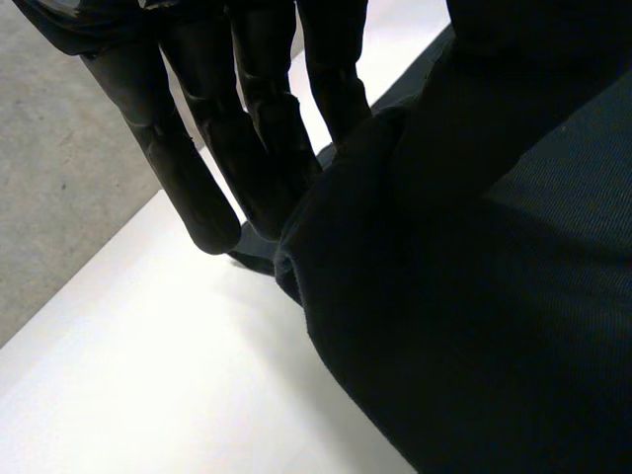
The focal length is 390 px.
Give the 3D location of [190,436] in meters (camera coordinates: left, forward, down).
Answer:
(0.077, 0.235, 0.120)

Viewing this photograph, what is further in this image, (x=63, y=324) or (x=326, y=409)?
(x=63, y=324)

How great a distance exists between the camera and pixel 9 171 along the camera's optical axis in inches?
20.81

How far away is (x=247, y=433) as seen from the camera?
21.4 centimetres

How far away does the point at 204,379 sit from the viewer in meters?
0.262

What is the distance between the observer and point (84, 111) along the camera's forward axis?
1.845 feet

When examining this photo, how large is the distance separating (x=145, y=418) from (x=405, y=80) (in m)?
0.371

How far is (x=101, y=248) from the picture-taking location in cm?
61.6

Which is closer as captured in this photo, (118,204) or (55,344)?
(55,344)

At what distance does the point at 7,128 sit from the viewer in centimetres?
51.8

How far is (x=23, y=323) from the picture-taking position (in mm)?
577

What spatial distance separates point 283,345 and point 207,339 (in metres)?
0.077

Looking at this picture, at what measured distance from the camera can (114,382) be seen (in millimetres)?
322

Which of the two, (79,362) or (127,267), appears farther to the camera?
(127,267)

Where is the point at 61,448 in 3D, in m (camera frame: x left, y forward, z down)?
(0.199, 0.299, 0.163)

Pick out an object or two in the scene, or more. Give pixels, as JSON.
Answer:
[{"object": "dark cloth", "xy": [474, 326]}]

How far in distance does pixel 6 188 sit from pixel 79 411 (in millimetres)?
379

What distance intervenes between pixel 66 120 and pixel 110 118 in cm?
5.7
